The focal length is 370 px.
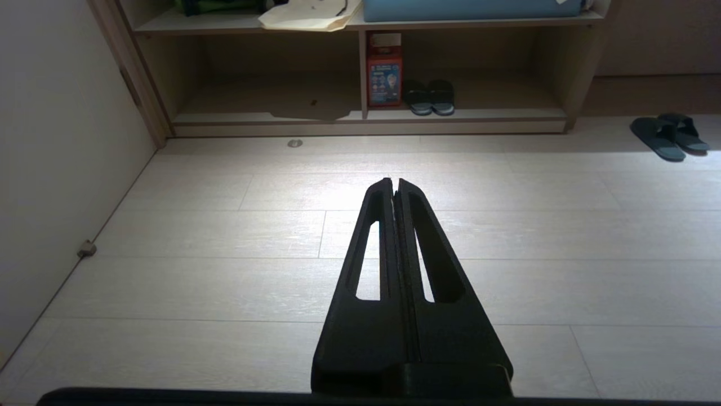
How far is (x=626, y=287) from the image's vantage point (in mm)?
918

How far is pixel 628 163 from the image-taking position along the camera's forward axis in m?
1.29

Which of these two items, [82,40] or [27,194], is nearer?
[27,194]

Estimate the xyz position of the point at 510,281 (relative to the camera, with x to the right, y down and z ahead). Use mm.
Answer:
(378, 195, 940)

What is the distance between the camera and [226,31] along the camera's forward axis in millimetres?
1241

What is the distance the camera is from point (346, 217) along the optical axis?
3.748 feet

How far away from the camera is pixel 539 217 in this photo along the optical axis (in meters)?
1.11

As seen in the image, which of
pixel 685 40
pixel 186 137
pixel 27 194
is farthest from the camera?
pixel 685 40

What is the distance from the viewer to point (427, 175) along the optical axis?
1.28m

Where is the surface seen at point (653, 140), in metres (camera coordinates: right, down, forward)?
(1.087, -0.242, 1.369)

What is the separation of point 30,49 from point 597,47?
168.7cm

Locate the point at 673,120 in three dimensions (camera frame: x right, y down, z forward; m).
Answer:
(1.210, -0.329, 1.426)

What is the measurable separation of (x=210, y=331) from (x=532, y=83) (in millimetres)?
1585

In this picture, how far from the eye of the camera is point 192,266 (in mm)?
1028

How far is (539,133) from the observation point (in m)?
1.46

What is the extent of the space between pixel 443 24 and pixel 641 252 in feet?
2.98

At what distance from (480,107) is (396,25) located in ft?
1.62

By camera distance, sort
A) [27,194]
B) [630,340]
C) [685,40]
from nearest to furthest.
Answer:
[630,340] < [27,194] < [685,40]

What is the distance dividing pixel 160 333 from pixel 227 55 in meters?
1.38

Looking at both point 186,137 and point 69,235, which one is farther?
point 186,137

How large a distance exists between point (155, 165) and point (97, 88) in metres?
0.32

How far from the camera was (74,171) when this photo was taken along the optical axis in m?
1.06
